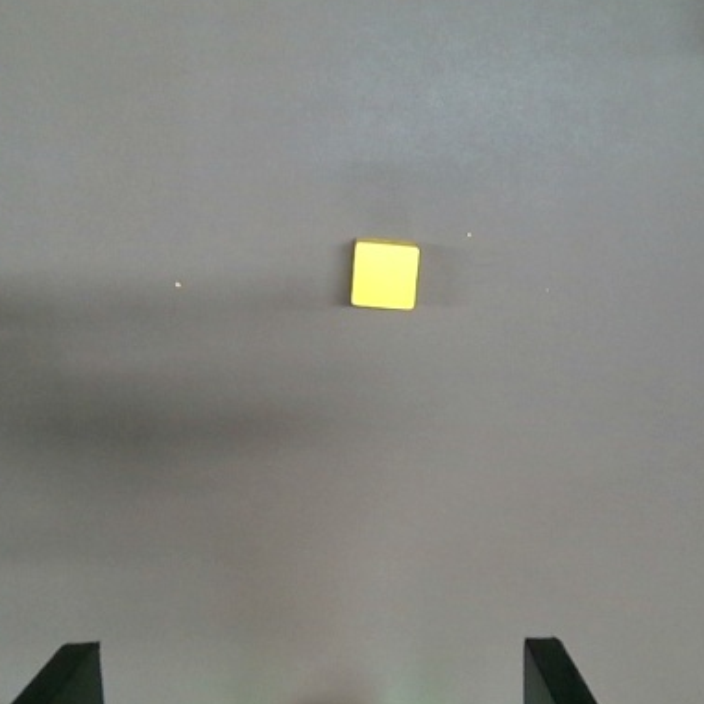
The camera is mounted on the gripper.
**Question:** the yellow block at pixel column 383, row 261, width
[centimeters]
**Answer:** 4.9 centimeters

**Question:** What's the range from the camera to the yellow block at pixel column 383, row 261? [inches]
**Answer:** 22.1 inches

